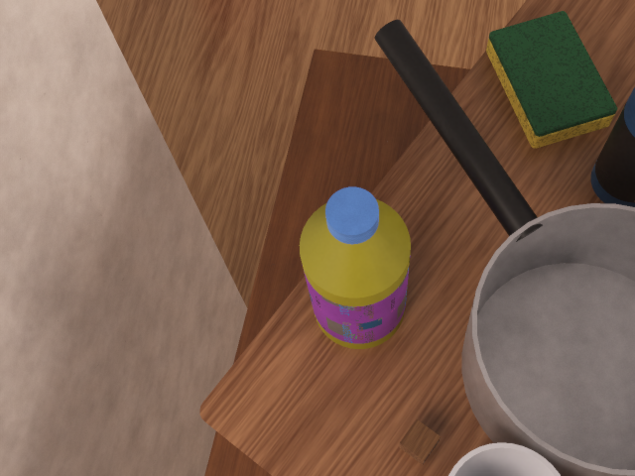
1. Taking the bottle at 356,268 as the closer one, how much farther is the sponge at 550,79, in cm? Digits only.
16.7
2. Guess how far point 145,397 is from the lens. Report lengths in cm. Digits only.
102.4
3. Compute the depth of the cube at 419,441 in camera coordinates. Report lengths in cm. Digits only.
53.4
